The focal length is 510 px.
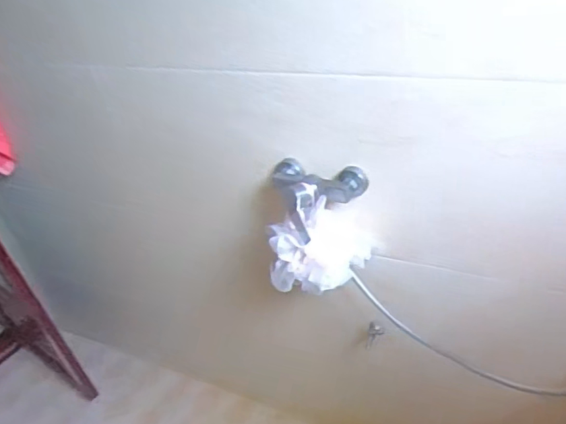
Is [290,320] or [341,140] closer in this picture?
[341,140]

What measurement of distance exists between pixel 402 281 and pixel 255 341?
941 millimetres

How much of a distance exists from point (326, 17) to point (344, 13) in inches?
1.48

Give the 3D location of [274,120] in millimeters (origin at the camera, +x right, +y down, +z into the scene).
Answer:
(-12, -198, 1176)

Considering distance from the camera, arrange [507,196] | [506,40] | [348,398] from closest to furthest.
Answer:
1. [506,40]
2. [507,196]
3. [348,398]

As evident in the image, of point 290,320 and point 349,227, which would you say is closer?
point 349,227

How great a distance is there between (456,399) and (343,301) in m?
0.508

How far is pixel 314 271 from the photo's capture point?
1041 millimetres

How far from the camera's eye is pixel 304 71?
108.1 cm

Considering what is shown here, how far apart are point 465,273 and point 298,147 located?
45.8cm

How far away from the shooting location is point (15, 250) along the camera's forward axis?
5.989 feet

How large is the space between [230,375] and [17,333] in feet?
3.138

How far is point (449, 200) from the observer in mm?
1048

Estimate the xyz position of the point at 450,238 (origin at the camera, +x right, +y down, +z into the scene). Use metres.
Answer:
(0.360, 0.056, 1.065)

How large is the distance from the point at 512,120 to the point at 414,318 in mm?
471

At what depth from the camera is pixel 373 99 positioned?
3.239 ft

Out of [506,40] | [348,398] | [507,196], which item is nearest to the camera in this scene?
[506,40]

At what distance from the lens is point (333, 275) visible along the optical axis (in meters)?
1.056

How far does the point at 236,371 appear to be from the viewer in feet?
6.334

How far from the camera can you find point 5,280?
2.127 m

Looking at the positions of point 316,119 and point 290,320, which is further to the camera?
point 290,320

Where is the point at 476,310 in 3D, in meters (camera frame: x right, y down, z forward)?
(0.430, 0.218, 1.079)

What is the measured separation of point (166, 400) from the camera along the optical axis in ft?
6.363
